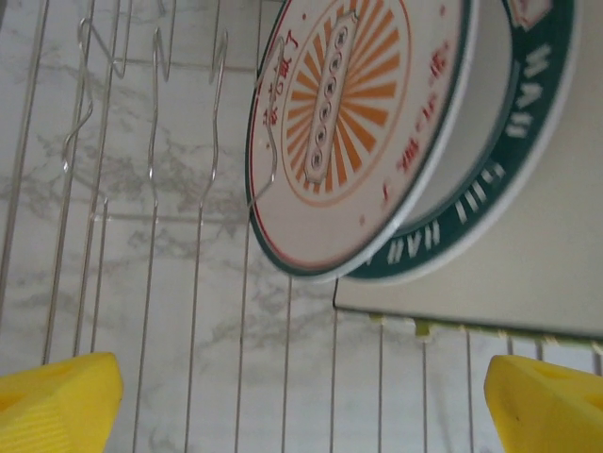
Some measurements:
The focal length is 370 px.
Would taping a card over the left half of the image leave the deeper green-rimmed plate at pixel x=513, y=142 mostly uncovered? Yes.
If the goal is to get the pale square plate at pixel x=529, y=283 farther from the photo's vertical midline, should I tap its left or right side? Left.
